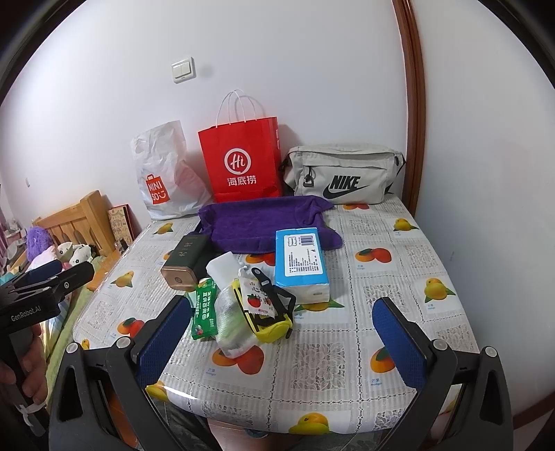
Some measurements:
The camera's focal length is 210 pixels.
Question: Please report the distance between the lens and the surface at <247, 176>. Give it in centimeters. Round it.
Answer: 64 cm.

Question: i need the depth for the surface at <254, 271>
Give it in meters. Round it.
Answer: 0.35 m.

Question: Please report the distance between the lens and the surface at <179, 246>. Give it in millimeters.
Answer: I'd estimate 447 mm.

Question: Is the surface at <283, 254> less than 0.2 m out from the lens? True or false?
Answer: False.

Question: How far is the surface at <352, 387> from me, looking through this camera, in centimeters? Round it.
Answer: About 23 cm from the camera.

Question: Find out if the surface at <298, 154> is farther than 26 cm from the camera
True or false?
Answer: True.

